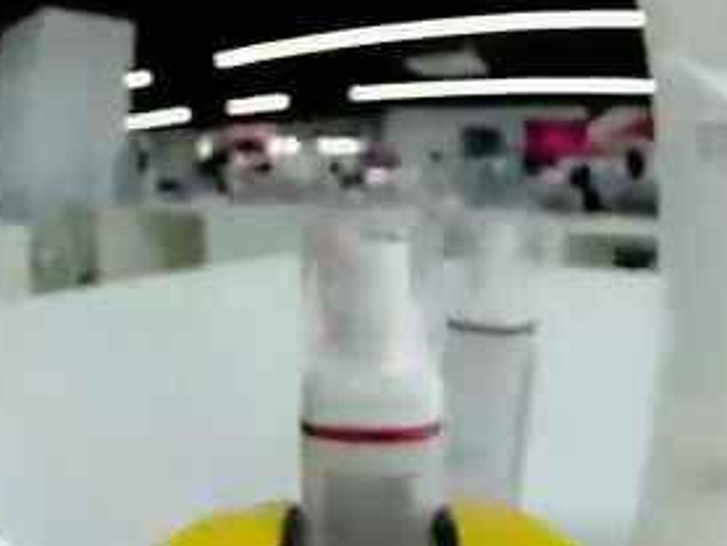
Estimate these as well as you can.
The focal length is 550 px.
distance camera the spot at [681, 98] 0.108 m
How far off is the spot at [200, 122] from whoever took this picture? 4.687 m
How far from the camera would you say the spot at [368, 124] is? 4.847 m
